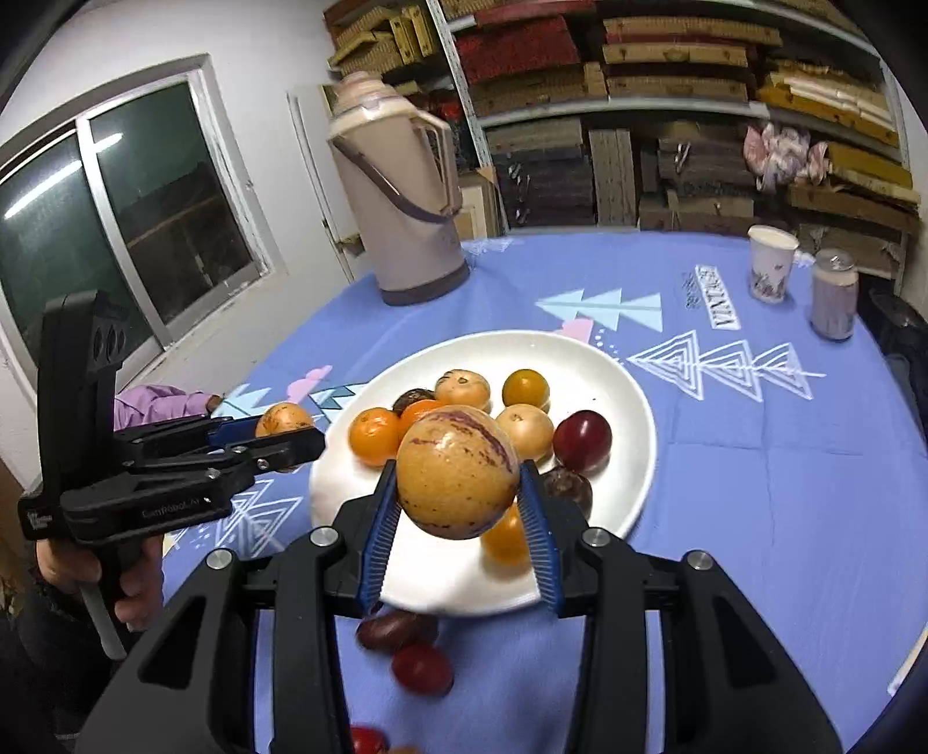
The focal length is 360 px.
<question>between the plate and the dark fruit near (395, 630) which is further from camera</question>
<answer>plate</answer>
<question>From this vantage point, how far off is the yellow purple-streaked fruit near (456, 473)? Give it in cm.</question>
<answer>9.9</answer>
<question>For a 1.7 cm opening, is the yellow purple-streaked fruit near (456, 473) narrow enough?</question>
<answer>No.</answer>
